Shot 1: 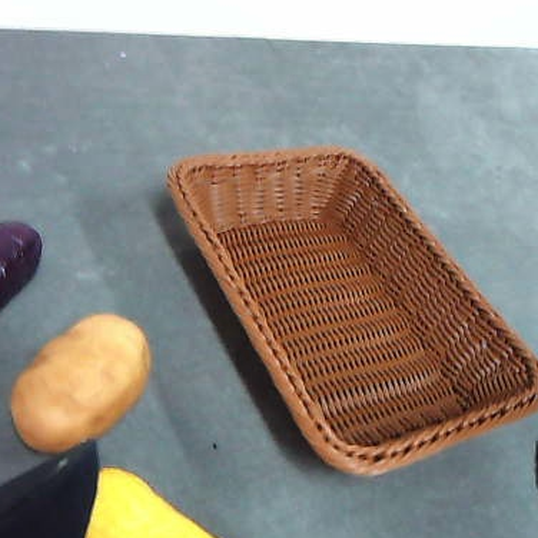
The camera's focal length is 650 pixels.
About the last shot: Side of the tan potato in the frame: left.
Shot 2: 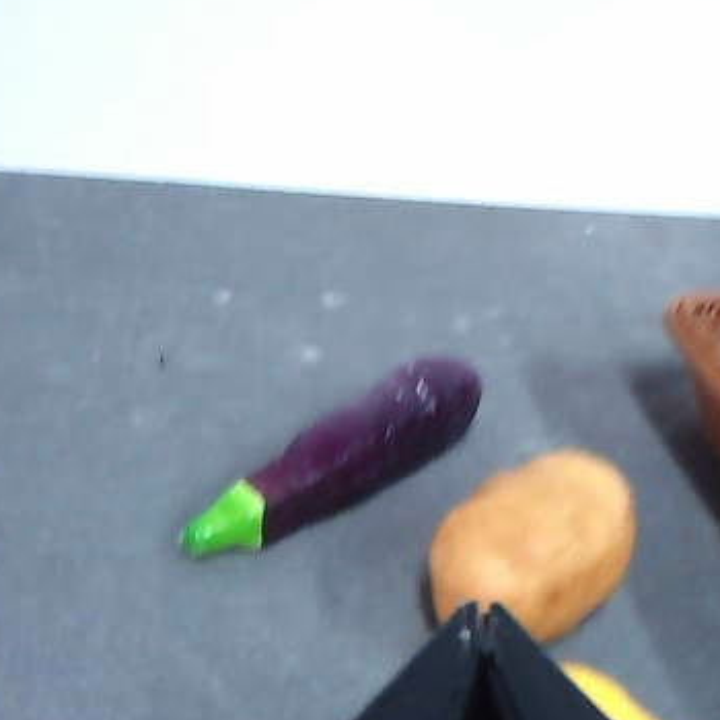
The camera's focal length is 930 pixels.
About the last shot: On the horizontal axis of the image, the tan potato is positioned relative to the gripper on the right.
